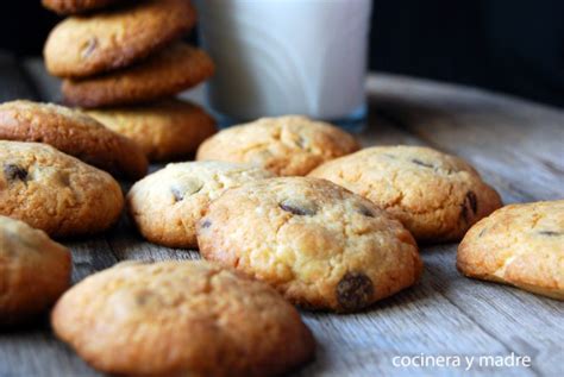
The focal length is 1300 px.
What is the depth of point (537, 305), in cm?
34.7
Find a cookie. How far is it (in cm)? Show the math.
Position in the image: (182, 322)
Edge pixels: (54, 310), (311, 334)
Span in the image = √((311 - 54)² + (334 - 310)²) = 258 px
Physical span ≈ 6.0 cm
Distance from the camera = focal length · physical span / span in the image = 1300 · 6.0 / 258 = 30.2 cm
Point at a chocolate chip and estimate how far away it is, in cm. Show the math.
Position in the image: (355, 291)
Edge pixels: (343, 308), (365, 275)
Span in the image = √((365 - 343)² + (308 - 275)²) = 40 px
Physical span ≈ 1.1 cm
Distance from the camera = focal length · physical span / span in the image = 1300 · 1.1 / 40 = 35.8 cm
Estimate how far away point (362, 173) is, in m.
0.40
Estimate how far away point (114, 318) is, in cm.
29.8
